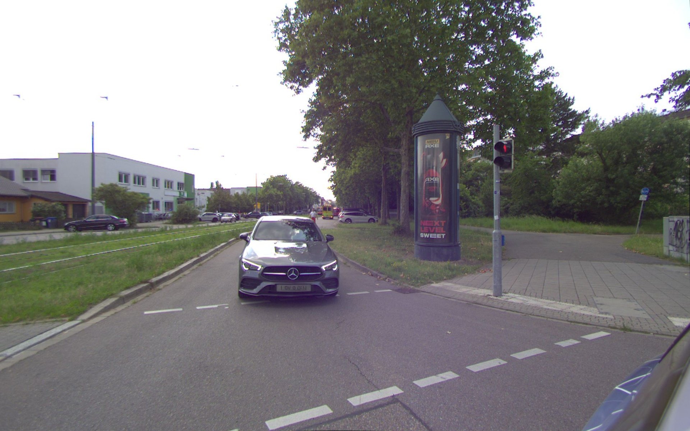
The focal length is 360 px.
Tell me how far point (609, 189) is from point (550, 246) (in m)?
16.2

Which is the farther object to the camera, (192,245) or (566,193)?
(566,193)

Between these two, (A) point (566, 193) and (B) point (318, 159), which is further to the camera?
(A) point (566, 193)

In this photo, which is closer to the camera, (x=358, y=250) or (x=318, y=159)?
(x=358, y=250)

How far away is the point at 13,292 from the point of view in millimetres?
6263

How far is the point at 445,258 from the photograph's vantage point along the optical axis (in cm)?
1135

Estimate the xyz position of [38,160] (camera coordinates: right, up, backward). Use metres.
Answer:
(-41.05, 6.64, -48.46)

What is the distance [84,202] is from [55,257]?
40.2 m

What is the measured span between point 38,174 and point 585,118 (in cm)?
6356

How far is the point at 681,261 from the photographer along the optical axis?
436 inches

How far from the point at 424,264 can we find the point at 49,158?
57368 mm

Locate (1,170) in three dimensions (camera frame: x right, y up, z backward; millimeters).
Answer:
(-46083, 5381, -48590)

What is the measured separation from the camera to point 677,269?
9646 mm

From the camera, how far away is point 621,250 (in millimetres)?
14046

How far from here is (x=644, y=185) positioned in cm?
2612

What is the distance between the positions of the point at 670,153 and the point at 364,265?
28.1 metres

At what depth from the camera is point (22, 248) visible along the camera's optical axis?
14.2 metres

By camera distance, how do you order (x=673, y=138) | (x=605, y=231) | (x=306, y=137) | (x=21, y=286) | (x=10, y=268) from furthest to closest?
(x=673, y=138), (x=605, y=231), (x=306, y=137), (x=10, y=268), (x=21, y=286)

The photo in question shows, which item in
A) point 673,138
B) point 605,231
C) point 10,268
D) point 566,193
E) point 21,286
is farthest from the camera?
point 566,193

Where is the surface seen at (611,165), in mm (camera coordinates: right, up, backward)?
(20594, 3378, -27100)

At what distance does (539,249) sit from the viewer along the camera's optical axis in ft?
49.0

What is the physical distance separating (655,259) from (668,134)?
22871 millimetres

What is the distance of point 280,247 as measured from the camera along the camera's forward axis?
20.6 ft
